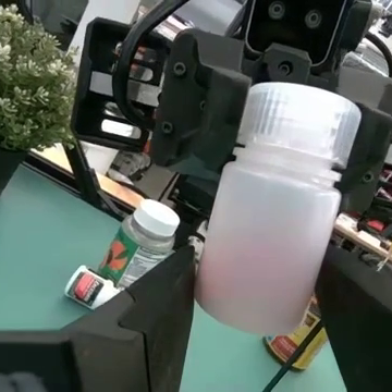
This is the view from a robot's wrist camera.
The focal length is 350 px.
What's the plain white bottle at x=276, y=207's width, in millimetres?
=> Approx. 31 millimetres
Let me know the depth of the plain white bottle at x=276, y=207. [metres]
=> Approx. 0.084 metres
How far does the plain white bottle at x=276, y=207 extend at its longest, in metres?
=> Approx. 0.062 metres
